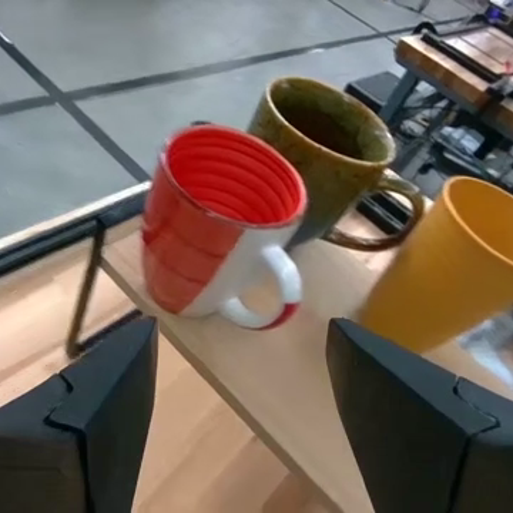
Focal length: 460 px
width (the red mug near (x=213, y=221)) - 8.8 centimeters
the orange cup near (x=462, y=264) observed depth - 27.5 centimeters
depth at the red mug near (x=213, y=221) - 23.1 centimeters
